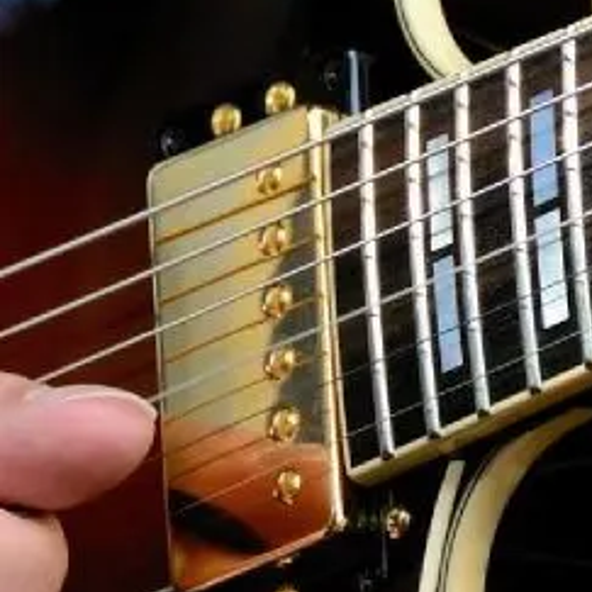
Now find how far the fret wire near x=373, y=291 is from the gold pickup cover near x=247, y=349.
~26 mm.
How far away does the fret wire near x=373, y=291 sit from the point where this was shot?
~622 mm.
Say the depth of the gold pickup cover near x=247, y=349.
~635 mm.
Estimate the camera's range to point x=218, y=130.
~647 mm.
